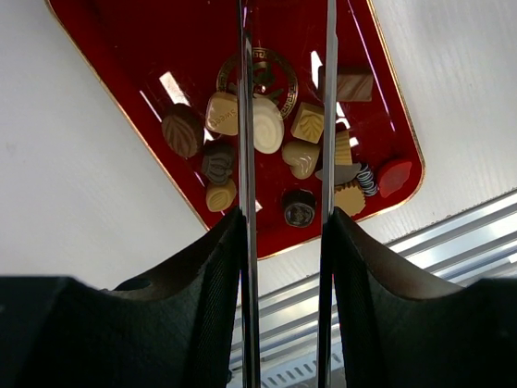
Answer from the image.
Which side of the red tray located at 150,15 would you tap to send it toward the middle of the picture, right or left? left
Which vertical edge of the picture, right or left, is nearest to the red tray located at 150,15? left
